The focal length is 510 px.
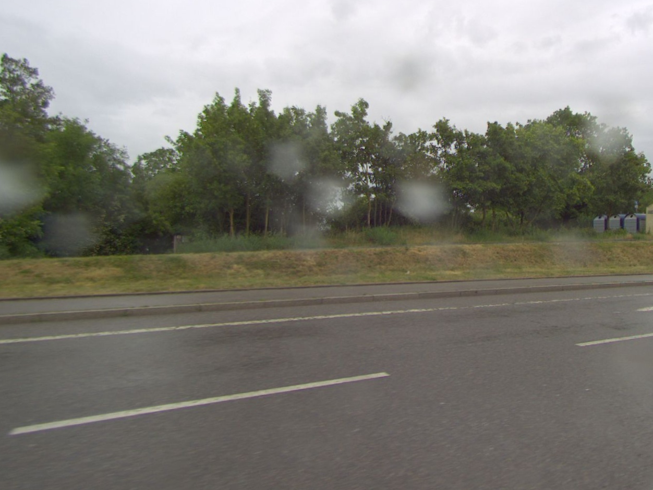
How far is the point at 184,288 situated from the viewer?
10.4 metres

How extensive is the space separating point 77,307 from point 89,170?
21905mm

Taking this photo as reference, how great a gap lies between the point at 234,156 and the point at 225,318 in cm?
1184

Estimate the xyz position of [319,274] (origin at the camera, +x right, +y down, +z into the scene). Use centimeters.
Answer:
(-12, 67, 1247)

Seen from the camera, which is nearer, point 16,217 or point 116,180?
point 16,217

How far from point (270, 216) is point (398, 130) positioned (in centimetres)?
696

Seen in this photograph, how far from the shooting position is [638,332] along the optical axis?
6.74 m

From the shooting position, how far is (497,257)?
51.4 feet

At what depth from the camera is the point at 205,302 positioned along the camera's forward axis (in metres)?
9.09

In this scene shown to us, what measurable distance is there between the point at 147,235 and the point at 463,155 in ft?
63.8

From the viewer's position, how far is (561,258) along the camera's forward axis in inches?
661

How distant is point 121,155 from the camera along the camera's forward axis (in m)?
31.8

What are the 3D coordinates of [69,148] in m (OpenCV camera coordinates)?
(-13.30, -4.90, 28.79)

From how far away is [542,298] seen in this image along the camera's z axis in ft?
33.5

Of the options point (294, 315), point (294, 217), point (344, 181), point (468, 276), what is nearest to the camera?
point (294, 315)

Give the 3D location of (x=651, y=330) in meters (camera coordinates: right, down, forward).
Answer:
(4.68, 1.19, 6.92)

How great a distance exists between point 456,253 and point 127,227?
70.3ft

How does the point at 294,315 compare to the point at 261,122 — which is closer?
the point at 294,315

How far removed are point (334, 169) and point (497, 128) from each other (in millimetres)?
9557

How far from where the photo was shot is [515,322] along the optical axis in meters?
7.41

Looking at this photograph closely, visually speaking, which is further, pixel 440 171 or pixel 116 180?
pixel 116 180

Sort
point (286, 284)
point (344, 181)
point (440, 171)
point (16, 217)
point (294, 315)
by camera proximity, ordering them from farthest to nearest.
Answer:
point (440, 171) > point (344, 181) > point (16, 217) > point (286, 284) > point (294, 315)

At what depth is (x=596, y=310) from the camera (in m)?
8.62
